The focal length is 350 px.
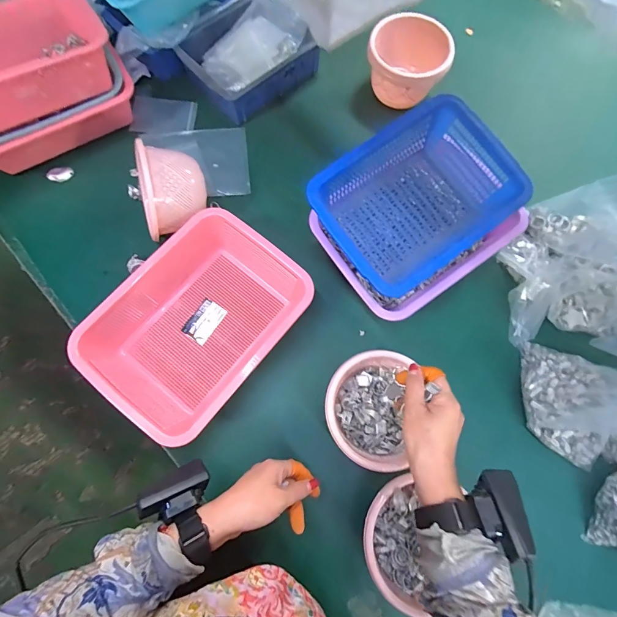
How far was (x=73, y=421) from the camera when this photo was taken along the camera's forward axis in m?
1.19

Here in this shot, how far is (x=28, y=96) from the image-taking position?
542mm

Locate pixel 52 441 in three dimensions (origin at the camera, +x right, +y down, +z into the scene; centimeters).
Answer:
(-86.2, 44.9, 116.7)

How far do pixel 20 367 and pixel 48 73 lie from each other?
110.0 cm

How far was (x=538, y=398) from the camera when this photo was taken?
0.52m

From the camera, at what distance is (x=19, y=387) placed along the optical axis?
47.91 inches

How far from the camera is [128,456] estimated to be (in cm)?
119.5

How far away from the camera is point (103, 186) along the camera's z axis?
65.6 cm

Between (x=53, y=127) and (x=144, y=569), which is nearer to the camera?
(x=144, y=569)

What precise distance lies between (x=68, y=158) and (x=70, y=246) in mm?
168

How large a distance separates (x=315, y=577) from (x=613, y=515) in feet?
1.39

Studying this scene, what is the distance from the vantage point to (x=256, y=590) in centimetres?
33.7

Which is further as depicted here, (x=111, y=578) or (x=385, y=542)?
(x=385, y=542)

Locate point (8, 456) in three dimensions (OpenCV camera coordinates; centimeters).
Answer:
(-99.9, 49.4, 115.0)

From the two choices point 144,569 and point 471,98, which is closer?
point 144,569

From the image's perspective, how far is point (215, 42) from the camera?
667mm

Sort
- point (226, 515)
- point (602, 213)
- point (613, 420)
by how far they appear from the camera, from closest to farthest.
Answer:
1. point (226, 515)
2. point (613, 420)
3. point (602, 213)

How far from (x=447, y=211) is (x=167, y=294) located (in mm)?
463

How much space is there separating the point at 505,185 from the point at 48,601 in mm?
669

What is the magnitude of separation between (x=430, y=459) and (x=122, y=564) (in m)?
0.29

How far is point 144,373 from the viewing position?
1.727 feet

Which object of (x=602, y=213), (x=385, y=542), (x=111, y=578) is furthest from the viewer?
(x=602, y=213)

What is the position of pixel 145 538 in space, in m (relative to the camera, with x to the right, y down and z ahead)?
(-0.149, 0.211, 0.318)
